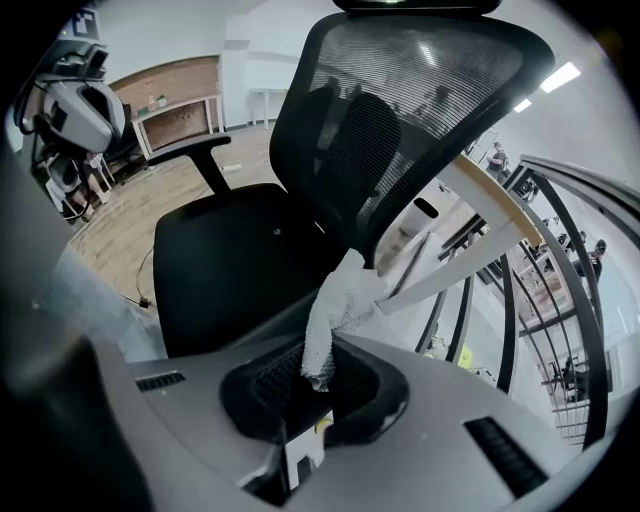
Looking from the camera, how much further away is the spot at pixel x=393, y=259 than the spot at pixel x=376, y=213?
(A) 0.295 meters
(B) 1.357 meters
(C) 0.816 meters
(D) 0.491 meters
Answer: (C) 0.816 meters
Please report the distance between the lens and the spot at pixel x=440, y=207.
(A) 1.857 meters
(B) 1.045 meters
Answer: (A) 1.857 meters
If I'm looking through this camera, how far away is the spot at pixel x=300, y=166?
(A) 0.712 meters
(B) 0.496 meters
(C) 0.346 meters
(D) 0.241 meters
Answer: (C) 0.346 meters
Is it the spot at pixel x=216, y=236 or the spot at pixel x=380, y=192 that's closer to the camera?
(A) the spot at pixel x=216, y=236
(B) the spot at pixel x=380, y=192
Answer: (B) the spot at pixel x=380, y=192
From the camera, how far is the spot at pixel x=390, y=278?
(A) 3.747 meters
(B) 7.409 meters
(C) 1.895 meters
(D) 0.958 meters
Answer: (D) 0.958 meters
